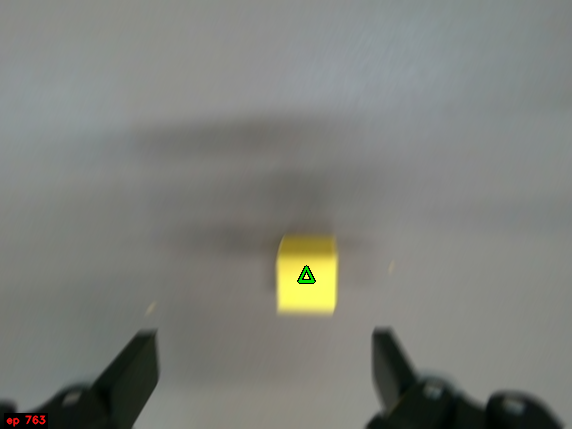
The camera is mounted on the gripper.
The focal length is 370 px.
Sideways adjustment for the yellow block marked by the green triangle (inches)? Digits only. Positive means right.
+1.0
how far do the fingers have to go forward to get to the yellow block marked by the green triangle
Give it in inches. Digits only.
5.3
